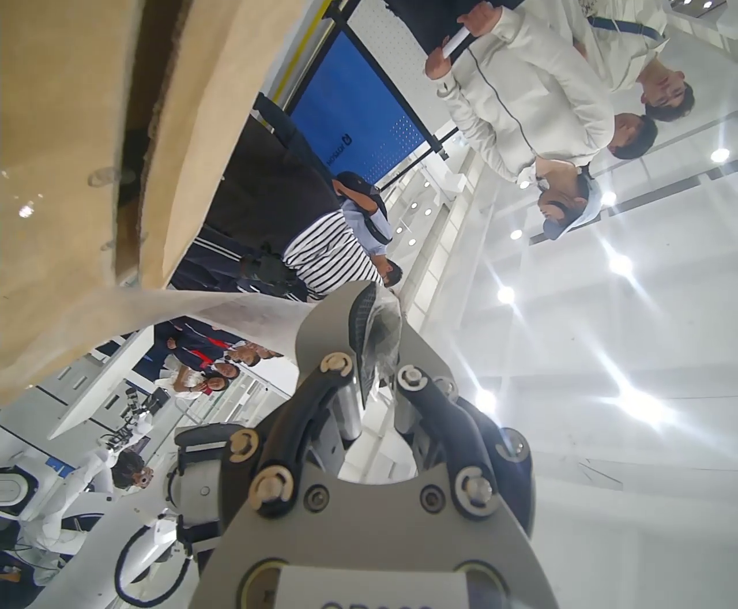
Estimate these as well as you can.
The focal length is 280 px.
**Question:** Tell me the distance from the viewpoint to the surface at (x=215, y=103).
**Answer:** Its depth is about 11 cm.

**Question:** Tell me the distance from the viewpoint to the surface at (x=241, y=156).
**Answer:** Its depth is about 77 cm.

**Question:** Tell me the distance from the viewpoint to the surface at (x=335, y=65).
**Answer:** Its depth is about 190 cm.

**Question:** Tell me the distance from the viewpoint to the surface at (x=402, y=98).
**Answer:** Its depth is about 190 cm.

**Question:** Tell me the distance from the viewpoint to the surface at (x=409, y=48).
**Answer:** Its depth is about 170 cm.

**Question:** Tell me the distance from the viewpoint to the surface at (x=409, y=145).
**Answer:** Its depth is about 215 cm.

